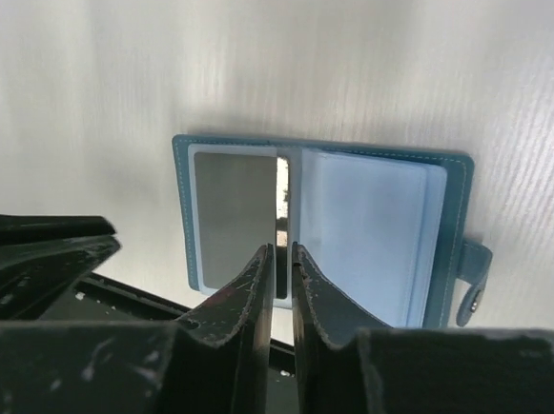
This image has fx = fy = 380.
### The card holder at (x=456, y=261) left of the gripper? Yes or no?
no

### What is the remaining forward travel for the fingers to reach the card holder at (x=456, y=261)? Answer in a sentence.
Depth-wise, along the approach, the card holder at (x=456, y=261) lies in front of the fingers by 15 mm.

